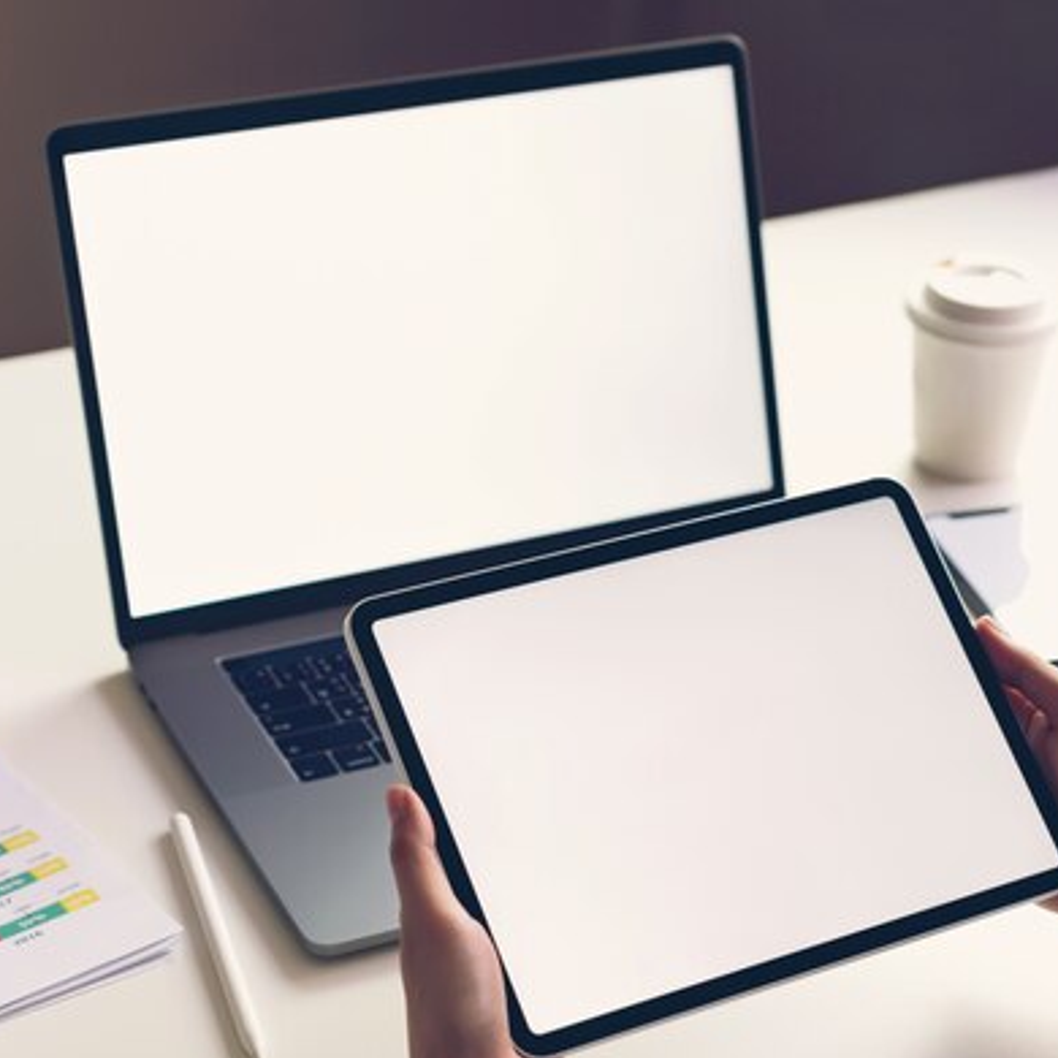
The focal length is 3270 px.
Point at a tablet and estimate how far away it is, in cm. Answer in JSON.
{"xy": [712, 758], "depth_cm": 131.7}
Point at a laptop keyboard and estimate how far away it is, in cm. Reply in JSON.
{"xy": [310, 706], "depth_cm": 148.8}
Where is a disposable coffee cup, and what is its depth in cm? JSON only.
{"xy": [975, 364], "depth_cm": 168.4}
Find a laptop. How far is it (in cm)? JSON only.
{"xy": [400, 389], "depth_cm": 154.3}
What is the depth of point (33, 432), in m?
1.747
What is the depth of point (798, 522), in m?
1.368
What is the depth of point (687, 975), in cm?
127.6
